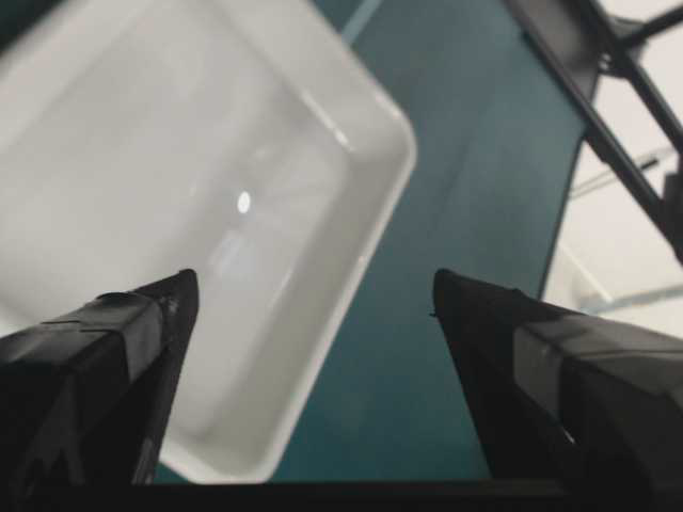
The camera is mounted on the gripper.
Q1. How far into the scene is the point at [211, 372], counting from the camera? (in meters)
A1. 0.359

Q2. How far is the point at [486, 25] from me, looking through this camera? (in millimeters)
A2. 602

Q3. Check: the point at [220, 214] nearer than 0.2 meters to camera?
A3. No

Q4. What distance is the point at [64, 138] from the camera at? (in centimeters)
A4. 32.9

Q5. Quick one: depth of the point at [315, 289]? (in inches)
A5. 15.6

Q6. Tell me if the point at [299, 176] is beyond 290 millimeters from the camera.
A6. Yes

